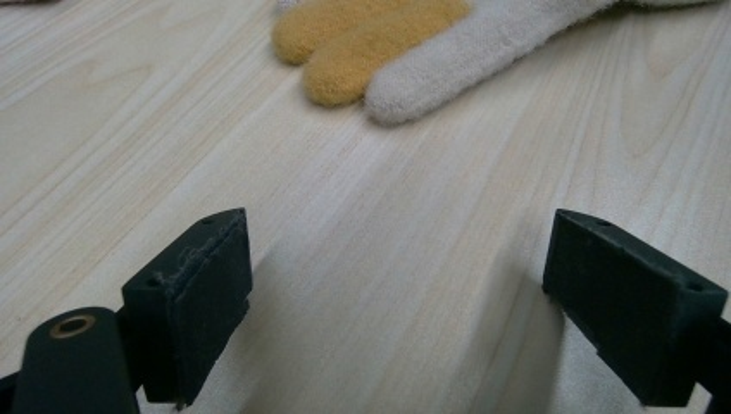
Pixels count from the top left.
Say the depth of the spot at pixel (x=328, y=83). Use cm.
12.8 centimetres
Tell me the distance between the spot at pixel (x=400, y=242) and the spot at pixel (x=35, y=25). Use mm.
175 millimetres
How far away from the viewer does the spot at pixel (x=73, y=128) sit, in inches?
5.0 inches
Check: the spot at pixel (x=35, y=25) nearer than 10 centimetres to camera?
No
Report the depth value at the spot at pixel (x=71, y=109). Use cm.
13.2 centimetres
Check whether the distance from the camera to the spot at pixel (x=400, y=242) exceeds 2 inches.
Yes
